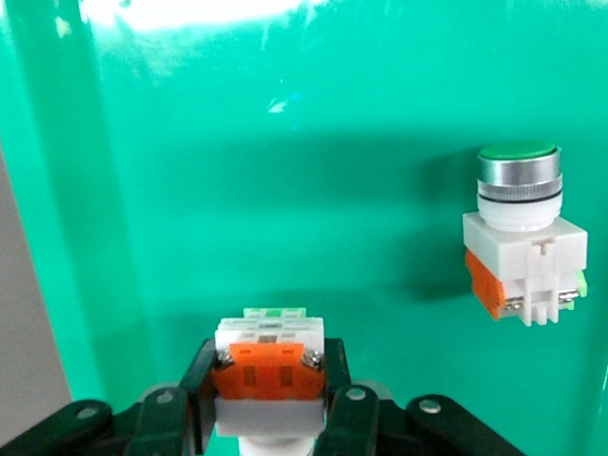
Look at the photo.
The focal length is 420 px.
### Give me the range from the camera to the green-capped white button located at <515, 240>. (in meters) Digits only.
0.15

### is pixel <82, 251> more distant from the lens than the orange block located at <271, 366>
yes

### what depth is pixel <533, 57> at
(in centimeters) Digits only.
16

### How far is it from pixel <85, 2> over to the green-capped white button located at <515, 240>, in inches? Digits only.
7

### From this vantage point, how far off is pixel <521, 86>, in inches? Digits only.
6

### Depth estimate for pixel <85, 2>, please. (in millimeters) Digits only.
149

